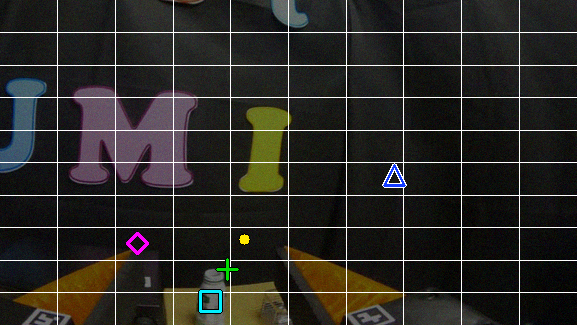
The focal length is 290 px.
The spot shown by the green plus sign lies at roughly 88.1 cm from the camera.
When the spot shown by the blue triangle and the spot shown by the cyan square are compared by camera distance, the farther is the spot shown by the blue triangle.
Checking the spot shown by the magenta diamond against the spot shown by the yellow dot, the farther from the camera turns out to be the spot shown by the yellow dot.
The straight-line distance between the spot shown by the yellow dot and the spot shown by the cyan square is 42.9 cm.
